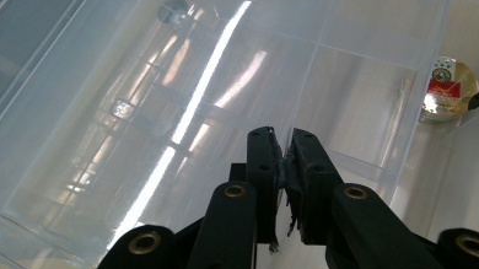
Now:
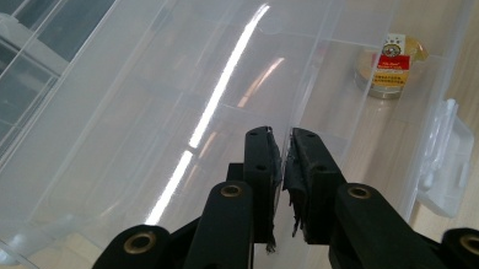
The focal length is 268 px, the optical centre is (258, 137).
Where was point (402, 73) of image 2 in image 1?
[452, 100]
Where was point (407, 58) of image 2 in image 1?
[457, 85]
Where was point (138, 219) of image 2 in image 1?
hidden
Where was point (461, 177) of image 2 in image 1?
out of view
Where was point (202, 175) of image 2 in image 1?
hidden
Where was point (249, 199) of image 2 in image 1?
on the gripper
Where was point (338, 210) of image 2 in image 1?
on the gripper
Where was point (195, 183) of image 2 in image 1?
hidden
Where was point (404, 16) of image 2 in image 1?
[445, 34]
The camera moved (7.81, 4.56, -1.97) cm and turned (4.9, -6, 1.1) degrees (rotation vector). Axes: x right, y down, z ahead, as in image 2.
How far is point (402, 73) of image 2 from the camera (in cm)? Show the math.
In image 1: (452, 100)
Lens distortion: small
With the camera's turn undone = (452, 100) rotated by (-4.9, 6, -1.1) degrees = (496, 117)
Disparity in x = 496 - 402 = 94 px
Pixels from centre = 496 - 258 = 238 px
Depth = (focal length * move right - pixels from centre * move ahead) / disparity = (268 * 7.81 - 238 * (-1.97)) / 94 = (2093.08 - (-468.86)) / 94 = 2561.94 / 94 = 27.3 cm
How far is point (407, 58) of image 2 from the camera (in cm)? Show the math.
In image 1: (457, 85)
Lens distortion: small
With the camera's turn undone = (457, 85) rotated by (-4.9, 6, -1.1) degrees = (500, 101)
Disparity in x = 500 - 407 = 93 px
Pixels from centre = 500 - 258 = 242 px
Depth = (focal length * move right - pixels from centre * move ahead) / disparity = (268 * 7.81 - 242 * (-1.97)) / 93 = (2093.08 - (-476.74)) / 93 = 2569.82 / 93 = 27.6 cm
